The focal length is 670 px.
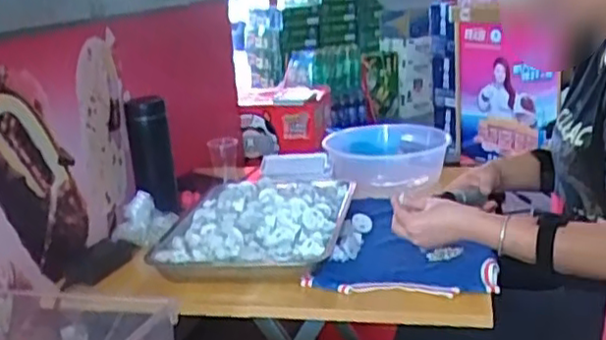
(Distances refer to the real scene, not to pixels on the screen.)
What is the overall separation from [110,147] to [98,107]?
8.1 centimetres

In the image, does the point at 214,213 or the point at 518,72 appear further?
the point at 518,72

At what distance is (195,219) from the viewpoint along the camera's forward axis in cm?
108.3

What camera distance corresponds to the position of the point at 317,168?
1.310m

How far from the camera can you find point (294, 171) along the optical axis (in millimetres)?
1304

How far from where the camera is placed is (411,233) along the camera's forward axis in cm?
95.8

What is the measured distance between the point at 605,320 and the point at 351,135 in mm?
676

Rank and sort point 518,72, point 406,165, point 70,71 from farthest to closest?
point 518,72
point 406,165
point 70,71

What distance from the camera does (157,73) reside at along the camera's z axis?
5.465 ft

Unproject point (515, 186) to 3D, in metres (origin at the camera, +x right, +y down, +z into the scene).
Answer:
(0.379, 0.029, 1.199)

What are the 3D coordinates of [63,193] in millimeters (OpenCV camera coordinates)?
(-358, 34, 1006)

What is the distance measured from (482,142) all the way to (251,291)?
1824mm

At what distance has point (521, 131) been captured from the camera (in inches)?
94.96

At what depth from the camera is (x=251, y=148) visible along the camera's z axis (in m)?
1.835

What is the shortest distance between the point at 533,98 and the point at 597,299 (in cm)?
157.6

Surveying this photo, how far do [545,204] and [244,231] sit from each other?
0.585 m

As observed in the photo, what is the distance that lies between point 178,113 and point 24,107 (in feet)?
2.895

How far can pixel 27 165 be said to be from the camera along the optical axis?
922 millimetres

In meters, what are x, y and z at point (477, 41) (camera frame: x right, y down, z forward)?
(0.591, -0.433, 2.271)

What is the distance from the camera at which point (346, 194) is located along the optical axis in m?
1.158

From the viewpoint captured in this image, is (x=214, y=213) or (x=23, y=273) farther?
(x=214, y=213)

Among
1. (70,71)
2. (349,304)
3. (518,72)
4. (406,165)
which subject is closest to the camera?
(349,304)

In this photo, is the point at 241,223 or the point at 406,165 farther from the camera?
the point at 406,165
